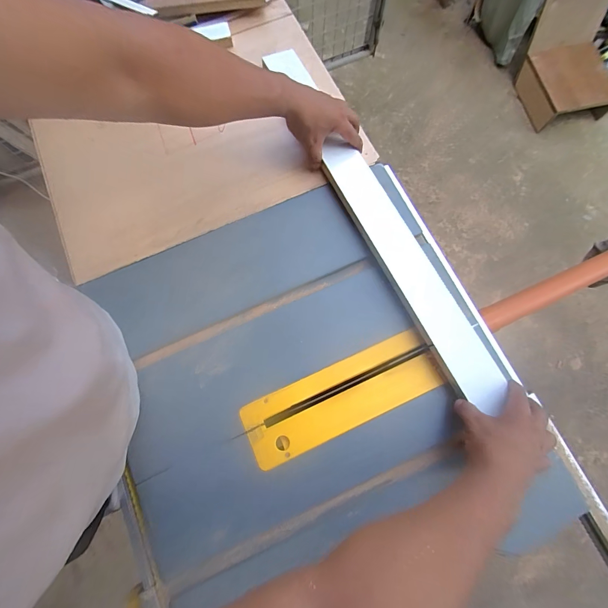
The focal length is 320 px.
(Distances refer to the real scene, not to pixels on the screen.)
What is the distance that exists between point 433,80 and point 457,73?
133mm

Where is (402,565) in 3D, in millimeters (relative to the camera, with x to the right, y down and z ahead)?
(78, 206, 252)

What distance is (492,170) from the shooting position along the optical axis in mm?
1537

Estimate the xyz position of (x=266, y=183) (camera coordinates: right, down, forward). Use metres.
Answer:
(-0.068, -0.217, 0.574)

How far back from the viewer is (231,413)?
1.566ft

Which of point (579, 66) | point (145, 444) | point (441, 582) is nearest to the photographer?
point (441, 582)

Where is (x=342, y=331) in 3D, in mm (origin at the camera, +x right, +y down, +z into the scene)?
(62, 44, 512)

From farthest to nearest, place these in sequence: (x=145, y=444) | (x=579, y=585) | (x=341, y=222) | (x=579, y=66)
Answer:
(x=579, y=66) → (x=579, y=585) → (x=341, y=222) → (x=145, y=444)

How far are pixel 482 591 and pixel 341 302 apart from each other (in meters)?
1.441

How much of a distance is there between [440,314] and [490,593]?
1.420 m

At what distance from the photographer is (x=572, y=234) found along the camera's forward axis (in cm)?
147.3

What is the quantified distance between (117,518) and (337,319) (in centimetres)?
122.3

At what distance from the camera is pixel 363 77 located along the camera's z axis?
1817mm

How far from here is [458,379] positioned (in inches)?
17.51

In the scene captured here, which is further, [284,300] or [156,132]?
[156,132]

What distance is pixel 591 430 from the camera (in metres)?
1.303

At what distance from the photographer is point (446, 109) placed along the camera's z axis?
65.28 inches

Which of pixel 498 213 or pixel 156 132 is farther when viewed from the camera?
pixel 498 213

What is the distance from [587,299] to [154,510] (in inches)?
70.03

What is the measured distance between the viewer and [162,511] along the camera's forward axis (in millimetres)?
443

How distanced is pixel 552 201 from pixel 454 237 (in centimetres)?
51.5

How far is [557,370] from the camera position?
136.0 centimetres

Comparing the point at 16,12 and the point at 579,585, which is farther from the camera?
the point at 579,585
